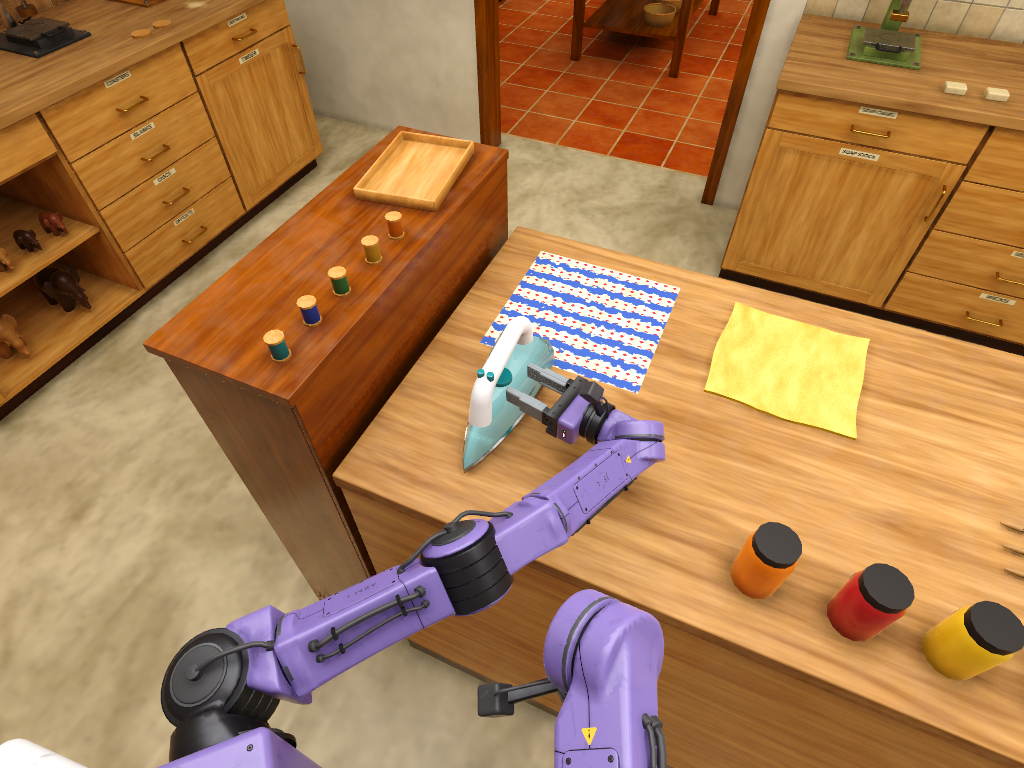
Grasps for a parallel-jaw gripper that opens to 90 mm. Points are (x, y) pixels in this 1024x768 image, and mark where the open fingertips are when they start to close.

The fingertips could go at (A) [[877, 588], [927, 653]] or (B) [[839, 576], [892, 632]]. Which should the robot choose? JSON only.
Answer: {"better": "B", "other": "finger_hits_object"}

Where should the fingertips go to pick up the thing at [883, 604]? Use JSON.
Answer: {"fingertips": [[846, 568], [906, 625]]}

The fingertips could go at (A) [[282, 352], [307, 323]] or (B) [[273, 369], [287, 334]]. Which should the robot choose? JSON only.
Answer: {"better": "B", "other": "finger_hits_object"}

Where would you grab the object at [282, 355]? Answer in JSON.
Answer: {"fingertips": [[263, 357], [295, 345]]}

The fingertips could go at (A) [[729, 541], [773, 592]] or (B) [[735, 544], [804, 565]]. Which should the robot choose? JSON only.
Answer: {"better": "B", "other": "slips"}

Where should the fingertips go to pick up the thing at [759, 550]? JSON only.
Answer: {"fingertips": [[740, 533], [799, 575]]}

